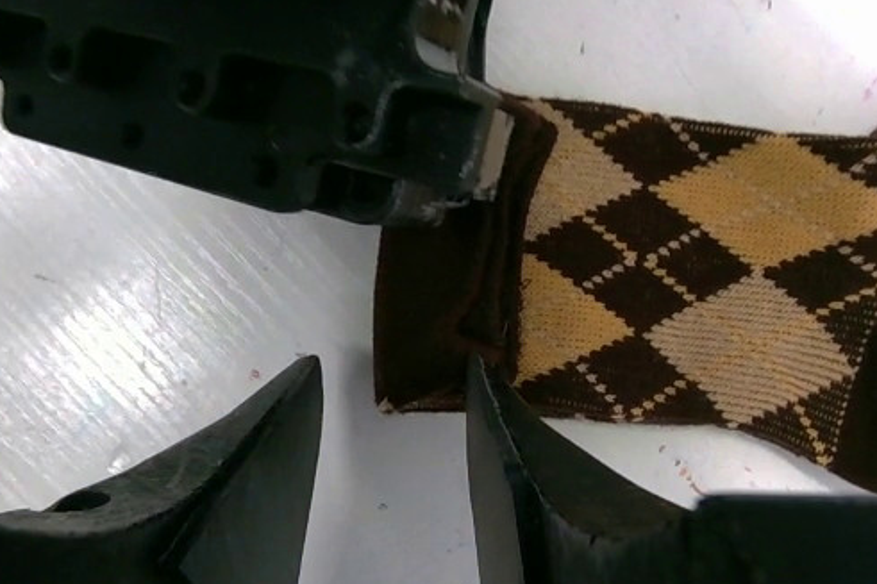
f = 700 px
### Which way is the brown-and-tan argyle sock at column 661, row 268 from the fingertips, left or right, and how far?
6.6 centimeters right, roughly.

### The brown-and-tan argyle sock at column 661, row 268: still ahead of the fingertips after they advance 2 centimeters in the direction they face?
Yes.

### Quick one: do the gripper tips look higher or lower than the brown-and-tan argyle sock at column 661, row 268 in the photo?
The gripper tips are lower in the photo.

